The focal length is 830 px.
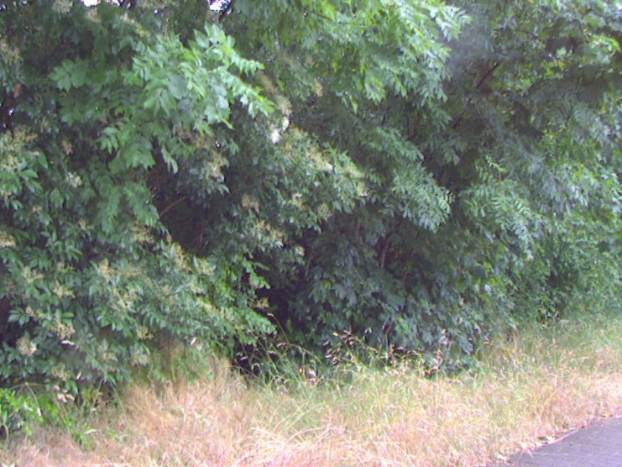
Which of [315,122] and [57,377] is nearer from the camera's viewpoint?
[57,377]

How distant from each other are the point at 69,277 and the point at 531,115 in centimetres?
540

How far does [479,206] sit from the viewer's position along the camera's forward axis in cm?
724

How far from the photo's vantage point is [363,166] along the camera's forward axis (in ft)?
24.1

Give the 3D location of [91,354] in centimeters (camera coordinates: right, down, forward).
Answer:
(-130, 69, 483)

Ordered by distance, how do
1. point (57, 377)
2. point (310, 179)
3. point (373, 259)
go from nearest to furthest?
point (57, 377)
point (310, 179)
point (373, 259)

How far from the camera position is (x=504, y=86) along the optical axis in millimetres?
9378

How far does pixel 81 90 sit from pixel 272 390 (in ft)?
10.1

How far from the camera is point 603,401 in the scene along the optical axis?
8900 millimetres

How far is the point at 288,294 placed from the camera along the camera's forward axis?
9.88m

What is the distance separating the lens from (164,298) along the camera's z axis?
5.34 m

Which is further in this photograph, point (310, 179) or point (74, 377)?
point (310, 179)

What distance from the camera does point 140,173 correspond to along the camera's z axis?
17.7 ft

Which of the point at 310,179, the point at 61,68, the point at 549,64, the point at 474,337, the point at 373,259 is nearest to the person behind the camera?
the point at 61,68

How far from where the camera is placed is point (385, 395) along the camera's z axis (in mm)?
6478

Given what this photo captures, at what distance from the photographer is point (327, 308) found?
856 cm

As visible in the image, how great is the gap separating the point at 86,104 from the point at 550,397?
5277mm

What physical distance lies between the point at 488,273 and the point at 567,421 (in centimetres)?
286

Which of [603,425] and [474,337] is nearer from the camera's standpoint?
[603,425]

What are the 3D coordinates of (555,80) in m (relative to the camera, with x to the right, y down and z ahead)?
(2.01, -1.25, 7.91)

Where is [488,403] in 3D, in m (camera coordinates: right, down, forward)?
(1.36, 1.31, 7.11)

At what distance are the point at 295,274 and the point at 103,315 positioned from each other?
3884mm

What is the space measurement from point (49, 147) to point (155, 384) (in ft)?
7.57
